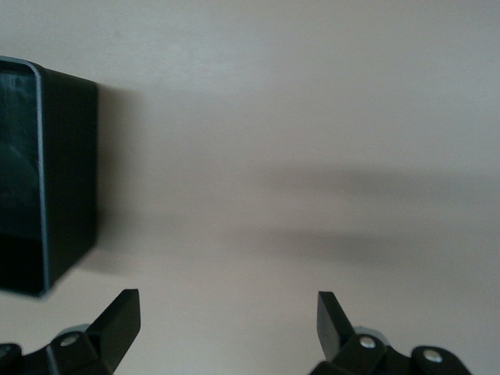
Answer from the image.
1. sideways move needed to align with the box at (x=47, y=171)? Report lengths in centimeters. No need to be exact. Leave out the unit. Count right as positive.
-18
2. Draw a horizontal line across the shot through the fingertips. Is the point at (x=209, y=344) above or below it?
below
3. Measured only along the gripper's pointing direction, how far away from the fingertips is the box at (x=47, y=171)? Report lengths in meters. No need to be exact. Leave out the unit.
0.13
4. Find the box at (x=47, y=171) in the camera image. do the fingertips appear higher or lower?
lower
